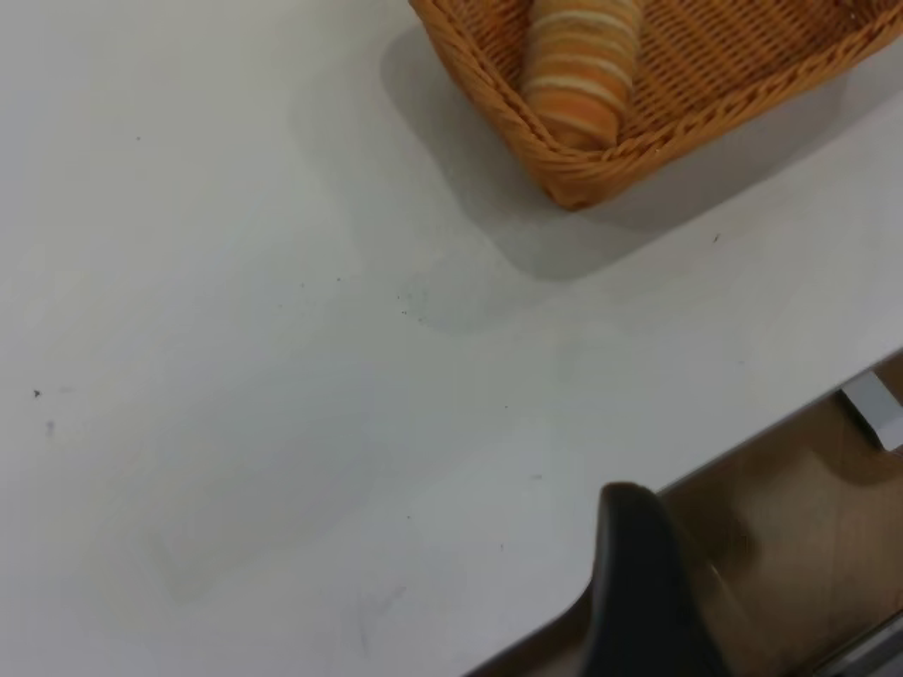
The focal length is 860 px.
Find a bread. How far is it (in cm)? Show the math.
Position in the image: (582, 58)
Edges: (526, 62), (632, 77)
Size in pixels = √((632 − 526)² + (77 − 62)²) = 107 px
True size ≈ 5.8 cm
Depth = focal length × true size / size in pixels = 860 × 5.8 / 107 = 46.6 cm
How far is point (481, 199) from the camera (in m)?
0.49
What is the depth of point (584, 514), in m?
0.40
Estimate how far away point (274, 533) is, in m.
0.39
